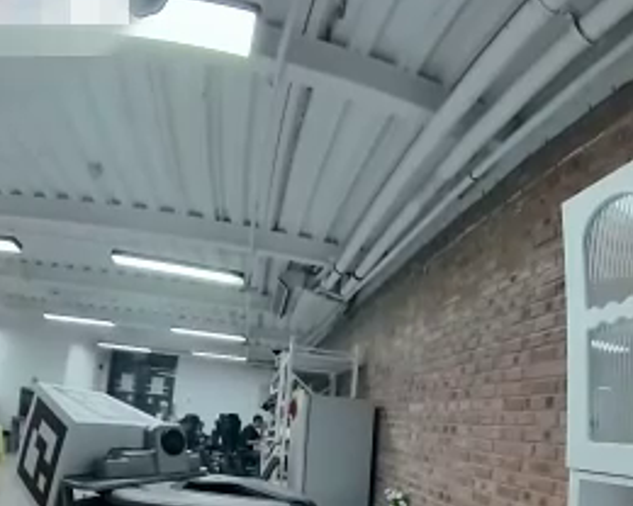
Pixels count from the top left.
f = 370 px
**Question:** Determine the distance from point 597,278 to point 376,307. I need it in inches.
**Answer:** 107.9

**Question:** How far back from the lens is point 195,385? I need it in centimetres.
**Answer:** 412.1

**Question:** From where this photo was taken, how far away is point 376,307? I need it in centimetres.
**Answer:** 334.1

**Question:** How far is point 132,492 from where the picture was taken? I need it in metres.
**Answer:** 0.165

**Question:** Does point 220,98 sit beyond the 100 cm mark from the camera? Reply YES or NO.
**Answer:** YES.

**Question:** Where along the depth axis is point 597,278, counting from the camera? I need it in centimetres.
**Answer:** 64.1

